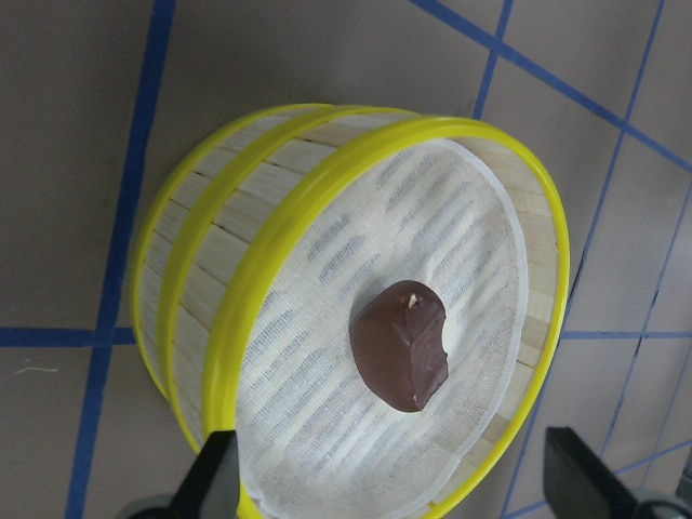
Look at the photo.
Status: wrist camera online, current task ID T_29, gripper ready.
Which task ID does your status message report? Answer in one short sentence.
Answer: The current task ID is T_29.
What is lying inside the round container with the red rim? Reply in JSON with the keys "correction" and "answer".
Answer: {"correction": "The container's rim is yellow, not red.", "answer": "a brown object on a white liner"}
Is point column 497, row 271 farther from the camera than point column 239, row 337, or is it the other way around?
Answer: The more distant is point column 497, row 271.
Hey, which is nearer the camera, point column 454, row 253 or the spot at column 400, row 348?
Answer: That would be the spot at column 400, row 348.
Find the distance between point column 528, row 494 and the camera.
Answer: It's 24.8 inches away.
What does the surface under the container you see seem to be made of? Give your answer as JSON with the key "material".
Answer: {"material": "tiles"}
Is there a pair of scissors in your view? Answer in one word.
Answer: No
